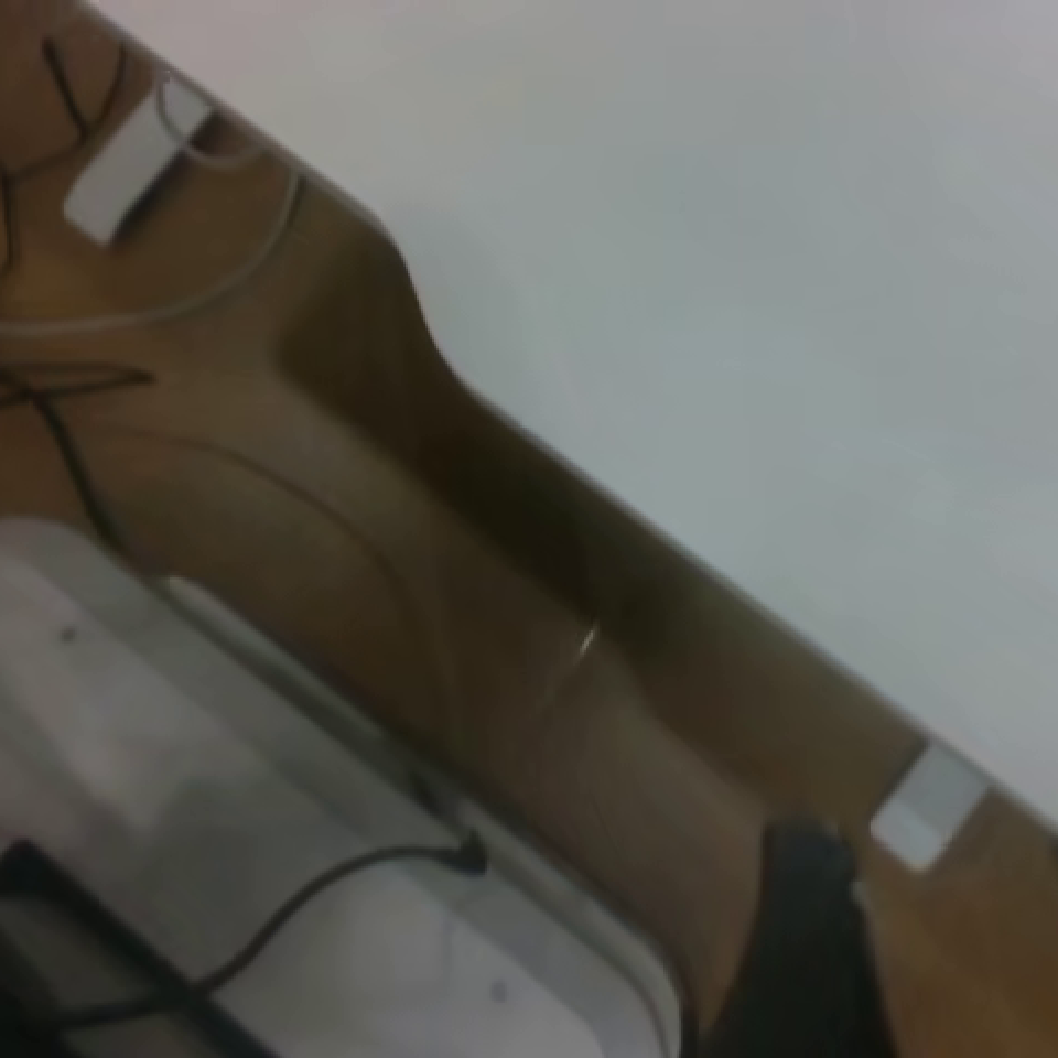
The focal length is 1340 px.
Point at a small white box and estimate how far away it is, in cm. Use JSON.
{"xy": [124, 166], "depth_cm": 141.1}
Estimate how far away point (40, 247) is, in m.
1.416
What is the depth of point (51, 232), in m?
1.416
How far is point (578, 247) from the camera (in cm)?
40.4
